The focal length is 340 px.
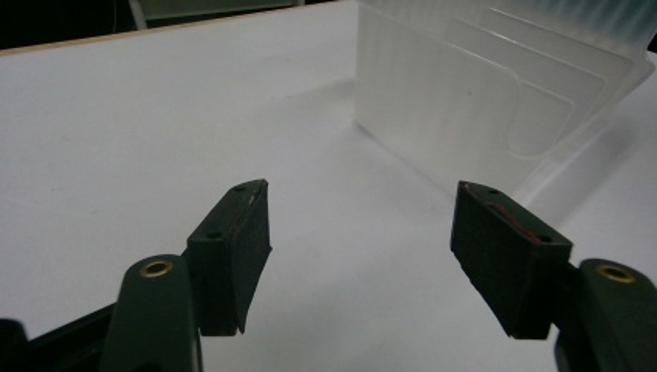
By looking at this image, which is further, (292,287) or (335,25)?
(335,25)

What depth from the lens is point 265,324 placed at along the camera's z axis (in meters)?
0.155

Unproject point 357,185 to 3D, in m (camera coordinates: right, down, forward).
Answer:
(0.019, -0.001, 0.222)

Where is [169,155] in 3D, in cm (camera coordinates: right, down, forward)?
(-10.8, -2.1, 22.8)

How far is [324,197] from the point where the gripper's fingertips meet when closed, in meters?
0.100

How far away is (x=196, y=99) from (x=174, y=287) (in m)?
0.249

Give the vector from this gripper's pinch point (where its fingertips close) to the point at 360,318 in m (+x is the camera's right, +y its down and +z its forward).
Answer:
(0.005, 0.056, 0.046)

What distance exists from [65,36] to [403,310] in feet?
5.497

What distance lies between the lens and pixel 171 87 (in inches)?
11.39

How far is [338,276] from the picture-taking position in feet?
0.573

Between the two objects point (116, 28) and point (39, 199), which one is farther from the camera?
point (116, 28)

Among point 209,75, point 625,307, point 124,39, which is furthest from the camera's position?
point 124,39

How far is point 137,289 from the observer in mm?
61

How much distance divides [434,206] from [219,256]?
17.0 cm

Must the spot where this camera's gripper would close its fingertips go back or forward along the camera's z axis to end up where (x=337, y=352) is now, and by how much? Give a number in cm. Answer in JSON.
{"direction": "forward", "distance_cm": 3.5}

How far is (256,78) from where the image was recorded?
31.0cm

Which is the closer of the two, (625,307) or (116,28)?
(625,307)

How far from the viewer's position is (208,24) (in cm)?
39.1

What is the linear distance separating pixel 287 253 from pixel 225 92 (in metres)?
0.172

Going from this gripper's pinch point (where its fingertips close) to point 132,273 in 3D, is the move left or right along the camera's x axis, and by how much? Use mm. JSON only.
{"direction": "left", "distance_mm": 48}

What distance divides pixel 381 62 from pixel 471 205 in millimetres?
143

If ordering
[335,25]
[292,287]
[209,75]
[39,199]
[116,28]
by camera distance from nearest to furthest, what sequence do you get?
[292,287], [39,199], [209,75], [335,25], [116,28]

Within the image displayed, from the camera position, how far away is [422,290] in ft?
0.566

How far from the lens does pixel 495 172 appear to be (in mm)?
182

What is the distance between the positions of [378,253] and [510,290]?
11.3 centimetres

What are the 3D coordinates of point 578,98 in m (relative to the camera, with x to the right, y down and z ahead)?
(0.195, -0.069, 0.260)

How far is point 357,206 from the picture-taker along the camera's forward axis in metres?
0.209
